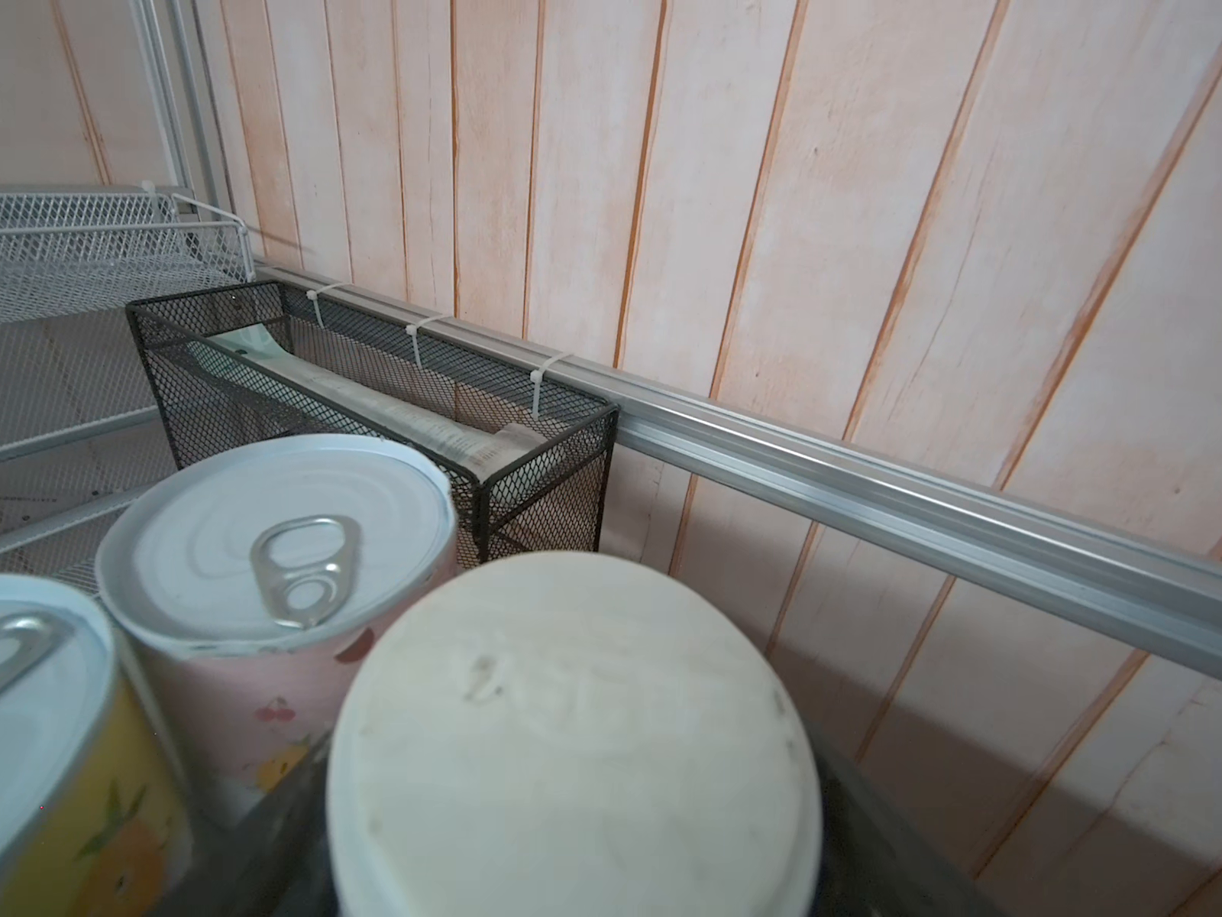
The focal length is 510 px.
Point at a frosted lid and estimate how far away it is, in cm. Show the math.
Location: (569, 762)
Edge pixels: (335, 734), (804, 734)
Apparent size = 804 - 335 = 469 px
Real size ≈ 6.5 cm
Depth = focal length × real size / apparent size = 510 × 6.5 / 469 = 7.1 cm
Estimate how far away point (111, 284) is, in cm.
36.5
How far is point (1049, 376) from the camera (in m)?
0.221
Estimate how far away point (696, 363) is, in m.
0.305
